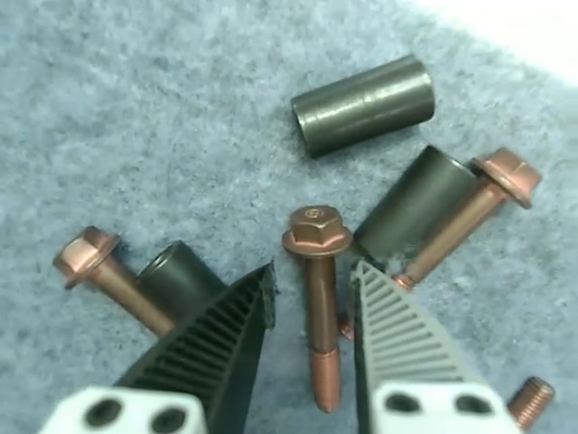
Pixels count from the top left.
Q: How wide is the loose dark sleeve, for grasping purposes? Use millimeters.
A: Roughly 17mm.
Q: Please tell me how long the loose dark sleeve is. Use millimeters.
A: Roughly 36mm.
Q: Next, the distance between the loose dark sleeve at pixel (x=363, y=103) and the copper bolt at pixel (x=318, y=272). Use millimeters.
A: Roughly 51mm.
